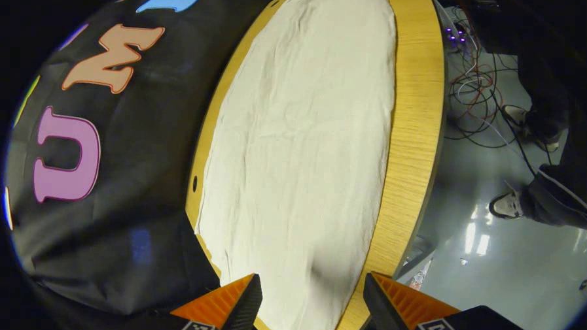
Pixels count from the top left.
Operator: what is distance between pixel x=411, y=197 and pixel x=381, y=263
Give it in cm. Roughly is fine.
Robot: ~5 centimeters
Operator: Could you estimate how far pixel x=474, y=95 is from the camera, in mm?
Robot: It's about 590 millimeters away.
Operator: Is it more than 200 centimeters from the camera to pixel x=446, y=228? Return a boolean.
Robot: False
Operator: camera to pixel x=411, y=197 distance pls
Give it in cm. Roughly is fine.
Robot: 11 centimeters from the camera.
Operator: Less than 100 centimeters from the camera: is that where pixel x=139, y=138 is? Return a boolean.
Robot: True
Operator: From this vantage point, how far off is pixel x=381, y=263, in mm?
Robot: That's 110 millimeters.
